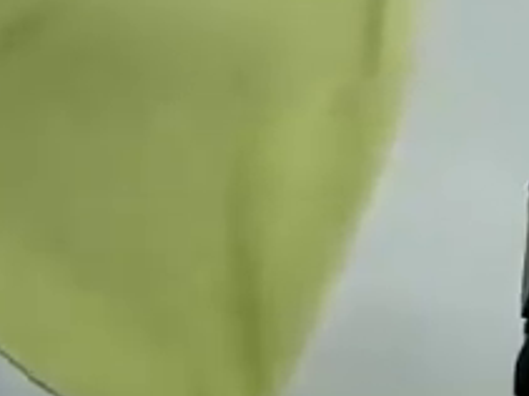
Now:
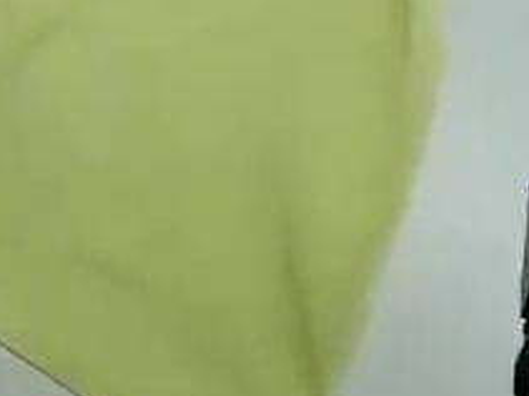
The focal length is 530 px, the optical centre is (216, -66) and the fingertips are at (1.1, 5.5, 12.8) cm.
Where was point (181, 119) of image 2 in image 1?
[154, 118]
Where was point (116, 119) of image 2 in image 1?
[93, 115]
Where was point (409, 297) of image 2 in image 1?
[362, 305]
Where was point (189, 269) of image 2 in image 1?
[150, 266]
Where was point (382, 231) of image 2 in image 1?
[338, 240]
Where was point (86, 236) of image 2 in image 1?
[57, 229]
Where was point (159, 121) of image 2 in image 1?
[133, 120]
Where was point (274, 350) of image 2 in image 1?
[223, 350]
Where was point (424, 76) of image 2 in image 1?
[392, 91]
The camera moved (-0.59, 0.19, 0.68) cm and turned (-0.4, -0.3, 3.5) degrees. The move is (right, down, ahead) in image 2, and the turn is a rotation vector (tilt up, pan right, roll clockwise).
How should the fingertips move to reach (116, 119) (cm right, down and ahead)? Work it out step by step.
Match in image 1: (93, 115)
Lens distortion: too large to triangulate
Estimated depth ≈ 21.0 cm
Right of the camera ≈ -4.2 cm
Down from the camera ≈ 7.8 cm
From the fingertips = (right, down, depth) − fingertips = (-4.2, 7.8, 21.0) − (1.1, 5.5, 12.8) = (-5.3, 2.3, 8.2) cm
If I closed now, would that point be between the fingertips? no
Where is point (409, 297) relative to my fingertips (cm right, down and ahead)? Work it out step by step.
Match in image 1: (362, 305)
Lens distortion: too large to triangulate
Estimated depth ≈ 13.4 cm
Right of the camera ≈ 6.3 cm
Down from the camera ≈ 11.8 cm
From the fingertips = (right, down, depth) − fingertips = (6.3, 11.8, 13.4) − (1.1, 5.5, 12.8) = (5.2, 6.3, 0.6) cm
If I closed now, would that point be between the fingertips? no
